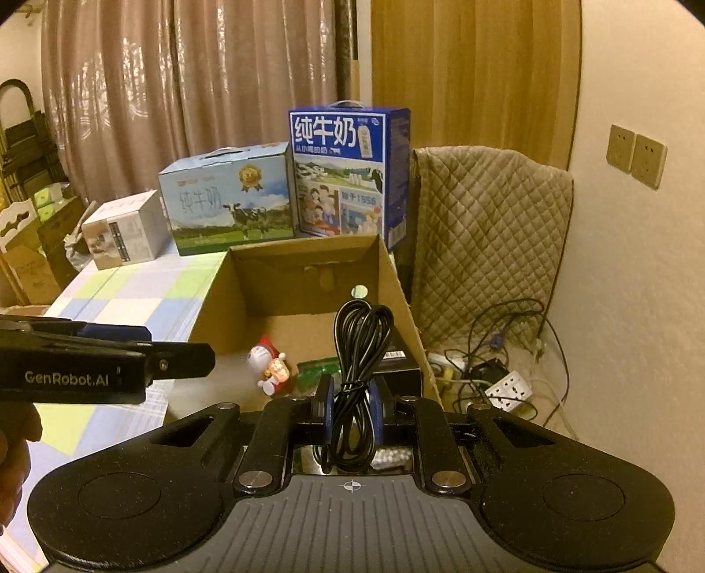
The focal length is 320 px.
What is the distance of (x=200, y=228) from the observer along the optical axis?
0.638 metres

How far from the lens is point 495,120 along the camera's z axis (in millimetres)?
597

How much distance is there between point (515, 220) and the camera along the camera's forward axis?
681 millimetres

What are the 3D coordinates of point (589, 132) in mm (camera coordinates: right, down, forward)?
(549, -398, 531)

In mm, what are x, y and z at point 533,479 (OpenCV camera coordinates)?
(36, 35, 52)

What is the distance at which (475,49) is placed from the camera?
1.637ft

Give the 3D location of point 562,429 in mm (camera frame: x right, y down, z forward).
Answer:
(506, 294, 630)

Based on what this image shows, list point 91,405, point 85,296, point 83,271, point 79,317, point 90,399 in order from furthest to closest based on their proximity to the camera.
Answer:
point 83,271 > point 85,296 > point 79,317 > point 91,405 > point 90,399

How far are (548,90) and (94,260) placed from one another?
1154 millimetres

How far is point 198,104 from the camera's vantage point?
4.016 ft

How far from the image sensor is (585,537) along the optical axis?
0.034 metres

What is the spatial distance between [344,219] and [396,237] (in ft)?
0.357

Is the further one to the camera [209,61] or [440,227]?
[209,61]

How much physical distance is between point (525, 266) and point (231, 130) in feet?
4.465

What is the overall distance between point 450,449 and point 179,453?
6.0 centimetres

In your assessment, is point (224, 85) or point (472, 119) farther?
point (224, 85)

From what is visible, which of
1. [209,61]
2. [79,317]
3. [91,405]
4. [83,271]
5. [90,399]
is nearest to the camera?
[90,399]

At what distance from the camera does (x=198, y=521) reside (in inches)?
1.67

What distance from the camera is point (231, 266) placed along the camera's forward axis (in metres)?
0.435

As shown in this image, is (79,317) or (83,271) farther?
(83,271)

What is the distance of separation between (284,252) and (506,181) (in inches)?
20.44

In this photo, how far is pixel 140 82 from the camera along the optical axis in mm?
1099

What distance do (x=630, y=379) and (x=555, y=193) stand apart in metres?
0.451
